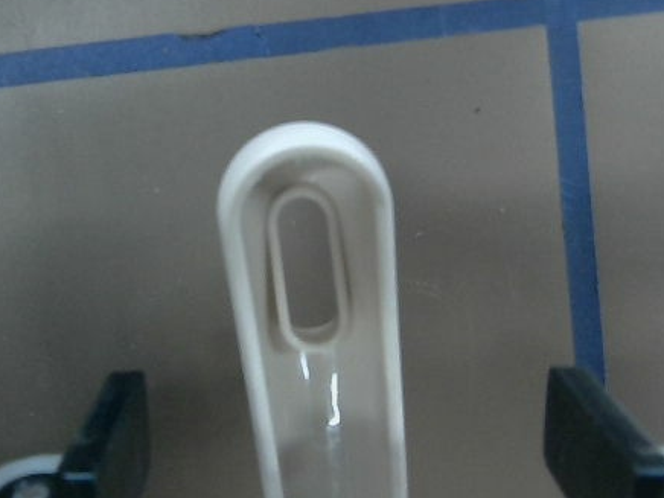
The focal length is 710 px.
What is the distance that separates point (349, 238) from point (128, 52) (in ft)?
0.288

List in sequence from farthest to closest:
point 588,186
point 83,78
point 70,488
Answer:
1. point 588,186
2. point 83,78
3. point 70,488

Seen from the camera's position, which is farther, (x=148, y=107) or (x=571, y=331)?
(x=571, y=331)

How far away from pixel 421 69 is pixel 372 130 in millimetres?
24

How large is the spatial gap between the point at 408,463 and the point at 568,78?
133 mm

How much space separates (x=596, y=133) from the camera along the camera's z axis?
0.226 m

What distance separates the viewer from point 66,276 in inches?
8.52

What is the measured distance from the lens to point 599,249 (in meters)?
0.232

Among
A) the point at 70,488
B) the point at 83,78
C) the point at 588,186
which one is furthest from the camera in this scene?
the point at 588,186

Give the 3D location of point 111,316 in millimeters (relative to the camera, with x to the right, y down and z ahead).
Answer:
(-68, 21, 220)

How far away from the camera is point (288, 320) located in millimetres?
225

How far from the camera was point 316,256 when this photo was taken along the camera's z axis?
22.3 centimetres

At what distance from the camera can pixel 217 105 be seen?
0.698 feet

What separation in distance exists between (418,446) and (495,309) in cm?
5.1

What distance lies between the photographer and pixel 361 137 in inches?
8.60

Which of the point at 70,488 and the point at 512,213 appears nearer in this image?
the point at 70,488

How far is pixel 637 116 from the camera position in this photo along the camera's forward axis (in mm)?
226

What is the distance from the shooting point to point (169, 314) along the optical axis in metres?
0.222

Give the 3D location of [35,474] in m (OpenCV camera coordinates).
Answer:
(-0.042, 0.032, 0.100)

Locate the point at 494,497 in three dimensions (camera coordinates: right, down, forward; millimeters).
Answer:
(53, 81, 242)

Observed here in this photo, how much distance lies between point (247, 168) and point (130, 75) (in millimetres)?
45
